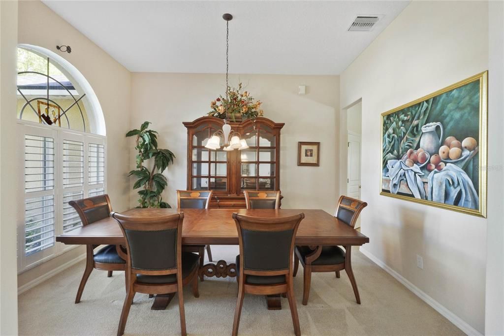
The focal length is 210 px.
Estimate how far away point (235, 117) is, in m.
3.418
